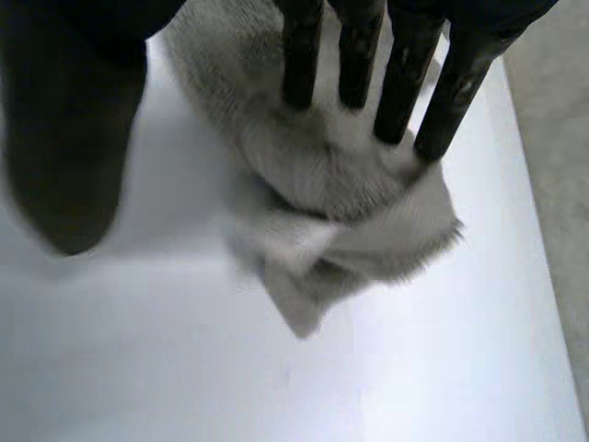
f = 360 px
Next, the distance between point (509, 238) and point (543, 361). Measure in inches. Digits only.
7.3
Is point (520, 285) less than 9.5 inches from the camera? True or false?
False.
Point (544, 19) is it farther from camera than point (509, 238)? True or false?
True.
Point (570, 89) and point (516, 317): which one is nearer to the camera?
point (516, 317)
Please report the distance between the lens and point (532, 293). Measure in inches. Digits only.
21.5
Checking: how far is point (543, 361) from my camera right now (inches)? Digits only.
20.6
